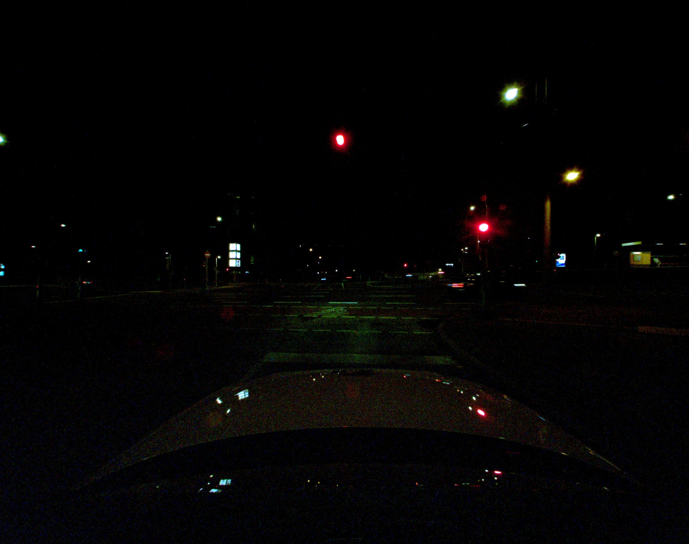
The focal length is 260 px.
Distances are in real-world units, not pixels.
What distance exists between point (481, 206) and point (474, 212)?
150 ft

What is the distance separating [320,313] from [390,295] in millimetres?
8323

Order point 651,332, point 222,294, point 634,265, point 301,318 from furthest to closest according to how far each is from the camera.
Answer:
point 634,265
point 222,294
point 301,318
point 651,332

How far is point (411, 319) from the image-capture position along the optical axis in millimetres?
8722

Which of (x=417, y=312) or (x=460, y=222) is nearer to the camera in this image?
(x=417, y=312)

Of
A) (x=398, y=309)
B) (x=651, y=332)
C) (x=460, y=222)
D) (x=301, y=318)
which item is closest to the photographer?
(x=651, y=332)

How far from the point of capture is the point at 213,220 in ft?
198

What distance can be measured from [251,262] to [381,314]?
5499 centimetres

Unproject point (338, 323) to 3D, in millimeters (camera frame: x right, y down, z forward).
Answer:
(-322, 1593, 7803)

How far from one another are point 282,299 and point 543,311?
12233 millimetres

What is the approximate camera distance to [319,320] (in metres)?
8.53

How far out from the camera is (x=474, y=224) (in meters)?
49.4

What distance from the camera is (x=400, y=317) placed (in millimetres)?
9077

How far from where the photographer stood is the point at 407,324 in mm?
7757

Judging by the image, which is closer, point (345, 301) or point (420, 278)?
point (345, 301)

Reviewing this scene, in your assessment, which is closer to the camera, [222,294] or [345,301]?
[345,301]

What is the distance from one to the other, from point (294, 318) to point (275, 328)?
176 cm

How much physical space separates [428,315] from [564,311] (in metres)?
4.57

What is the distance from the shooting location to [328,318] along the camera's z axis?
28.6 feet

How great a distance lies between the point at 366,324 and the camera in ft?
25.7

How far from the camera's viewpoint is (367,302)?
44.0 feet

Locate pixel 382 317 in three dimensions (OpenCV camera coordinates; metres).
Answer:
(1.14, 1.62, 8.93)

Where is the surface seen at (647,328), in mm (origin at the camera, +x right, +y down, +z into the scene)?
(6935, 1343, 5988)
